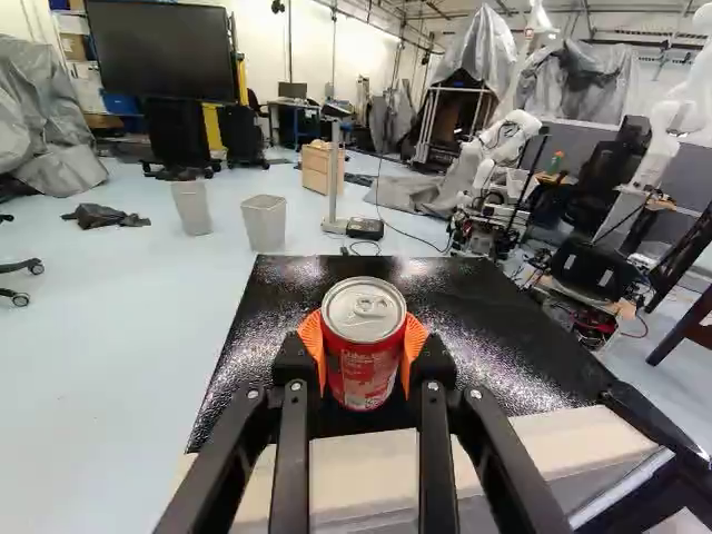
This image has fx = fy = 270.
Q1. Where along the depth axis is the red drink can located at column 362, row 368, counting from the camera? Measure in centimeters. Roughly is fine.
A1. The red drink can located at column 362, row 368 lies at roughly 18 cm from the camera.

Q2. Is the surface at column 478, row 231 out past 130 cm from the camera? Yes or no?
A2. Yes

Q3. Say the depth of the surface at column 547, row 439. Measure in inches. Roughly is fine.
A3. The surface at column 547, row 439 appears at a camera distance of 10 in.

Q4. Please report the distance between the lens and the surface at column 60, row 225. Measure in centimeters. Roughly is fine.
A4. The distance between the lens and the surface at column 60, row 225 is 215 cm.

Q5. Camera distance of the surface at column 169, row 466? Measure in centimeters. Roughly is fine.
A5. The surface at column 169, row 466 is at a depth of 85 cm.

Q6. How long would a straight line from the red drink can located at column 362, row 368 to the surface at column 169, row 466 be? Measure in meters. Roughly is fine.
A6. A string stretched from the red drink can located at column 362, row 368 to the surface at column 169, row 466 would measure 1.07 m.

